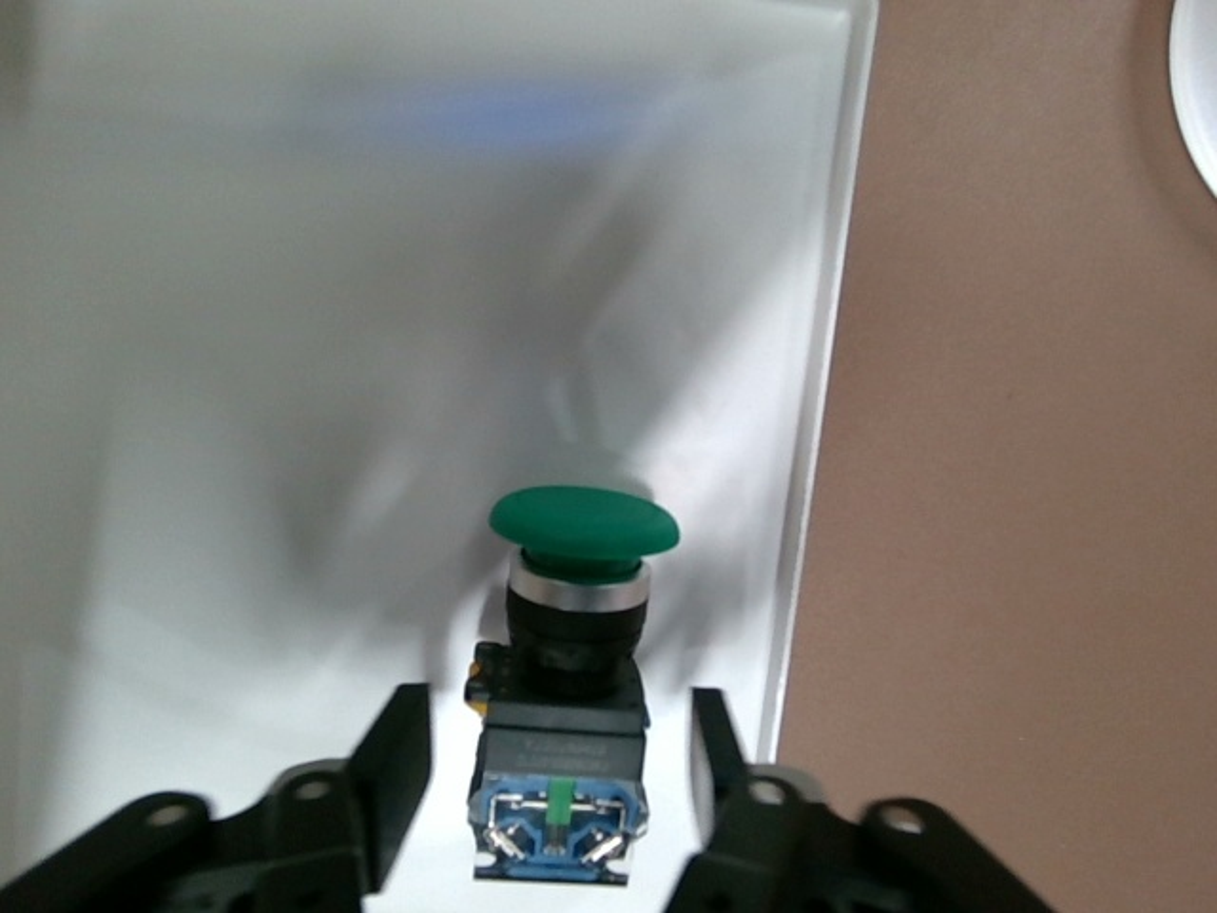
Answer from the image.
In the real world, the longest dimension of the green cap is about 0.041 meters.
